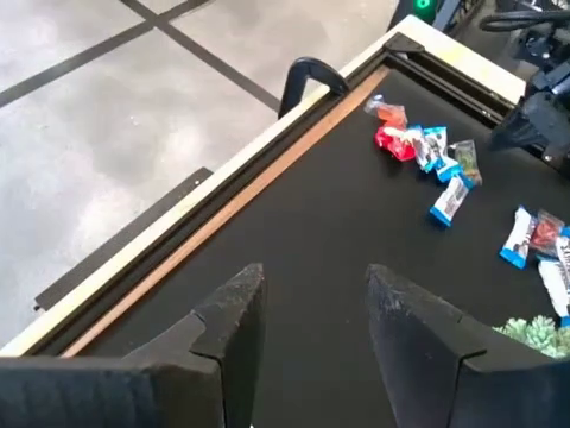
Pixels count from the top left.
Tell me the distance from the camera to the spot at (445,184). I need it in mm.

562

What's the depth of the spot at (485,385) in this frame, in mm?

54

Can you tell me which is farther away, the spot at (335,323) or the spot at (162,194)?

spot at (162,194)

